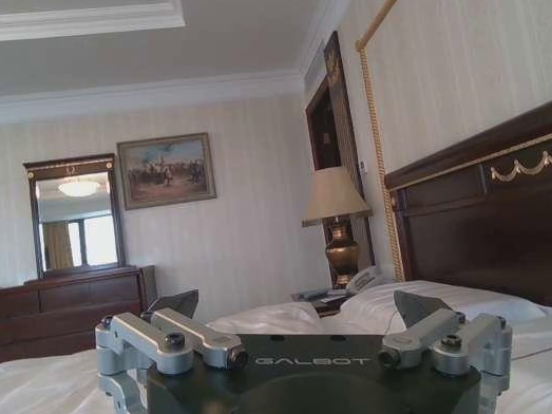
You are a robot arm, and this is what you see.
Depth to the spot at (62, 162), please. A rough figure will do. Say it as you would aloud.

three hundred forty-five centimetres

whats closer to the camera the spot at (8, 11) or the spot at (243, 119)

the spot at (8, 11)

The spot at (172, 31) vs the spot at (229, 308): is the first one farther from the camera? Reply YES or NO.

NO

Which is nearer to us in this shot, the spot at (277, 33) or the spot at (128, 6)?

the spot at (128, 6)

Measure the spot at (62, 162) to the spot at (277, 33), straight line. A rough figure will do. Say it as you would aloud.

two hundred five centimetres

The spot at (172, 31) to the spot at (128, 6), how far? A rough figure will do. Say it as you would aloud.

thirty-two centimetres

